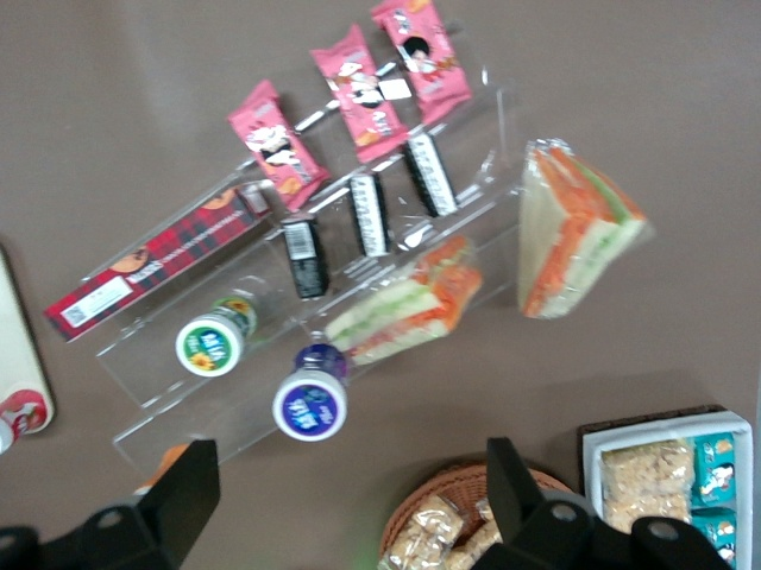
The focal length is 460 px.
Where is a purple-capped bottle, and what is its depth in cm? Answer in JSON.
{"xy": [309, 404], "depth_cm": 35.3}
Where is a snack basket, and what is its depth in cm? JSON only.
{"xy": [458, 523], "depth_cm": 58.1}
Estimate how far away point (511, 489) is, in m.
0.108
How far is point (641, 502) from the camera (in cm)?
58.2
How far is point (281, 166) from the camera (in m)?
0.472
